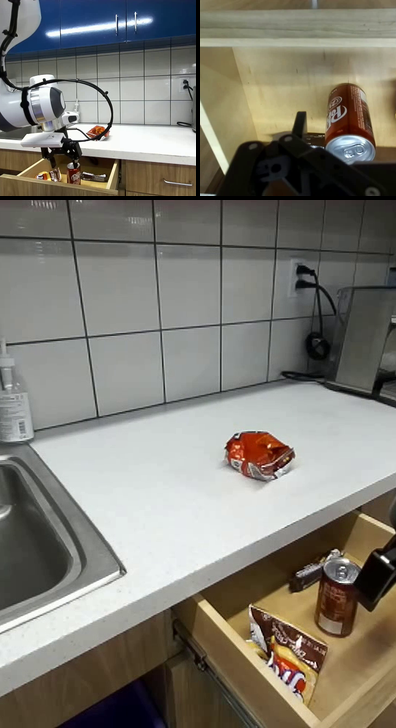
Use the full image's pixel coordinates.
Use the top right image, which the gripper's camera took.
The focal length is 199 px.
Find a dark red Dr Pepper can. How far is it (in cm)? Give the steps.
Location: (348, 117)
Endpoints: (325, 127), (370, 120)
Apparent size = sqrt((370 - 325)^2 + (127 - 120)^2) = 46 px
Physical size ≈ 5.3 cm
Depth = focal length * physical size / apparent size = 199 * 5.3 / 46 = 22.9 cm
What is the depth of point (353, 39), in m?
0.143
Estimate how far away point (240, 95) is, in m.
0.297
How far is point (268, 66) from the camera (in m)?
0.283
